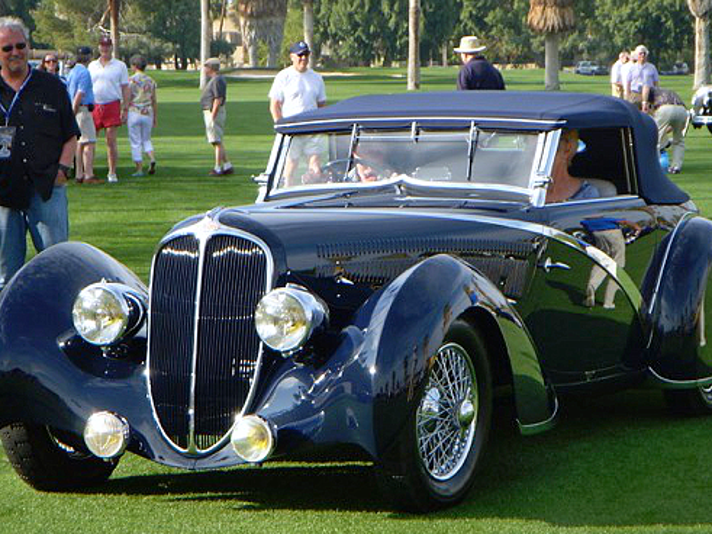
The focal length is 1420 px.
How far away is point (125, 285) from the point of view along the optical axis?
19.7 ft

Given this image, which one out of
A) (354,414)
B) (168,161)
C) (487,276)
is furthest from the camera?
(168,161)

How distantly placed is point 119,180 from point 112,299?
15.9 m

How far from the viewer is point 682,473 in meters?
6.08

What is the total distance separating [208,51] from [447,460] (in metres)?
56.1

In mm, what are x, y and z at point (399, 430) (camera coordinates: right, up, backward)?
(157, -589, -5129)

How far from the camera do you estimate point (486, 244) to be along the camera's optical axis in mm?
6082

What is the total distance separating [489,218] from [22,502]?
2299 mm

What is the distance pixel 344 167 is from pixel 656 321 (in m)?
1.70

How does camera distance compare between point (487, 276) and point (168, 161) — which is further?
point (168, 161)

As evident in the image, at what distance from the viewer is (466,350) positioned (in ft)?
18.3

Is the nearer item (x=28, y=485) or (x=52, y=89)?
(x=28, y=485)

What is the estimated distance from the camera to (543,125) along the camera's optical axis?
6.64 meters

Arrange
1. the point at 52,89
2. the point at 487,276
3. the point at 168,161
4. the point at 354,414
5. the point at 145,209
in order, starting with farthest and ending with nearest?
the point at 168,161, the point at 145,209, the point at 52,89, the point at 487,276, the point at 354,414

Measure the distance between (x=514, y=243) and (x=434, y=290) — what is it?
3.00 ft

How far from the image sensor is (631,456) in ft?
21.0

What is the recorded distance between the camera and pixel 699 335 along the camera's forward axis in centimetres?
707

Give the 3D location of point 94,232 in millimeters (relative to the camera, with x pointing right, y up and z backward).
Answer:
(-2799, 365, -15233)

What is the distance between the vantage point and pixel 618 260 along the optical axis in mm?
6813

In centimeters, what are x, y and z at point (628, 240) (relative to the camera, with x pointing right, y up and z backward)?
(133, 13, -695)

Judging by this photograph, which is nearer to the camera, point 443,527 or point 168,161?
point 443,527

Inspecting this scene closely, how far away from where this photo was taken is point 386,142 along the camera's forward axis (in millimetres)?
6863

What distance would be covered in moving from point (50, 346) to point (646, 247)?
3.01m
